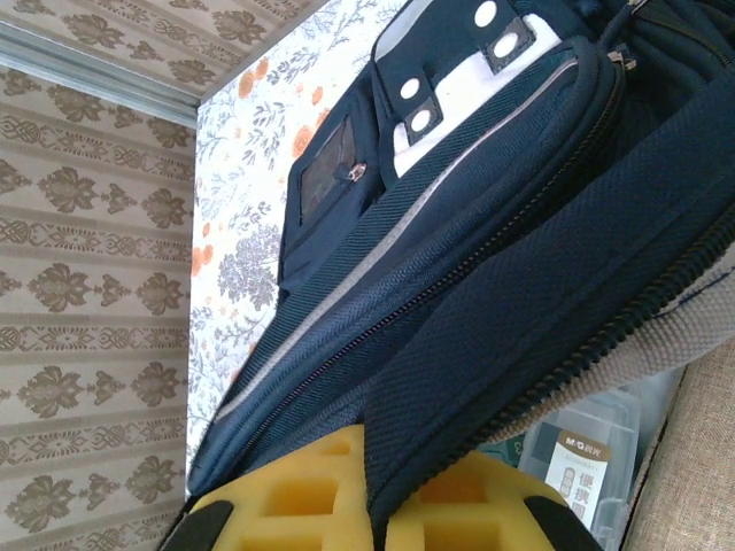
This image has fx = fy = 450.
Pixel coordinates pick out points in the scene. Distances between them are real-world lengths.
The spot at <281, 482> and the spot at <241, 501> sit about 0.8 cm from each other.
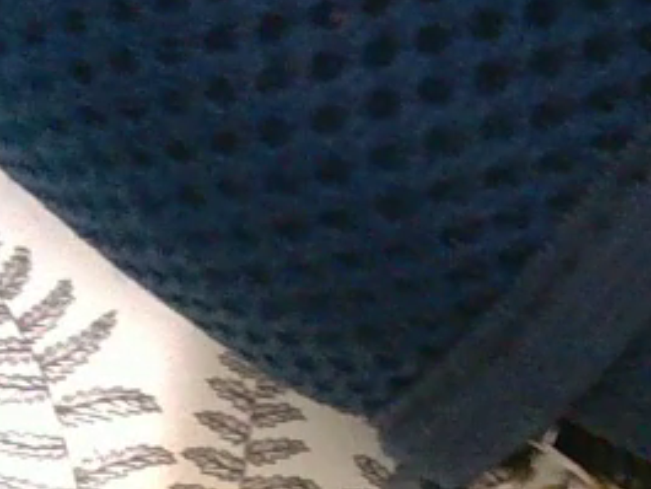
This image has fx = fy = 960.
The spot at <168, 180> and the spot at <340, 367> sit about 1.8 cm from each other.
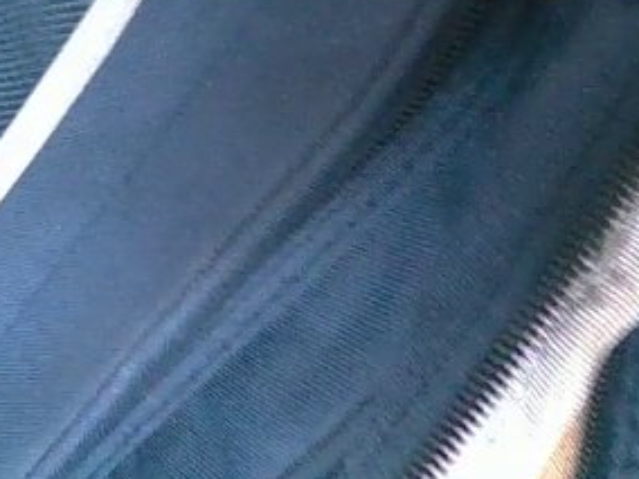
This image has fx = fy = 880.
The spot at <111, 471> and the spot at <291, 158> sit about 8.8 cm from each other.
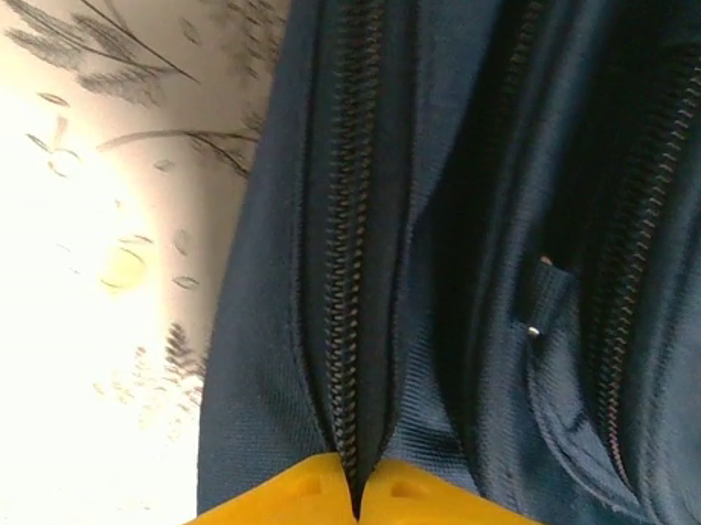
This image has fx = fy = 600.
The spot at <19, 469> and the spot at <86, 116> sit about 9.7 cm from each other.
